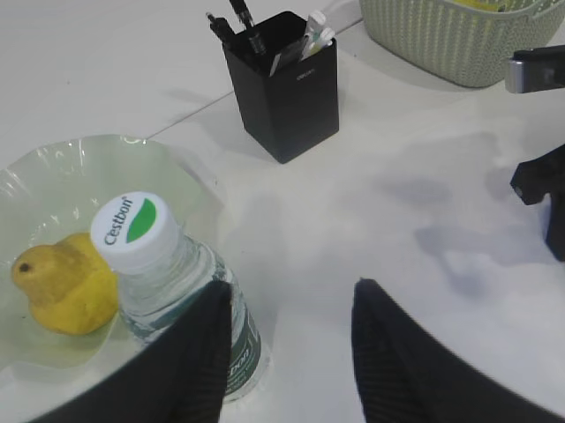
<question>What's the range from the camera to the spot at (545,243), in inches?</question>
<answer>It's 13.4 in away.</answer>
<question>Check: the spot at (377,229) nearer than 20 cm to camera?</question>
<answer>no</answer>
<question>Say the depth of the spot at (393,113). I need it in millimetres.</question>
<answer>About 456 mm from the camera.</answer>
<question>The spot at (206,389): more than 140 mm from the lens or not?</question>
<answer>no</answer>
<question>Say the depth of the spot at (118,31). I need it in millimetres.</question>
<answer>It's roughly 636 mm from the lens.</answer>
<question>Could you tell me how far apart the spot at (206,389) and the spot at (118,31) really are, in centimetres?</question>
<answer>I get 65.3 cm.</answer>
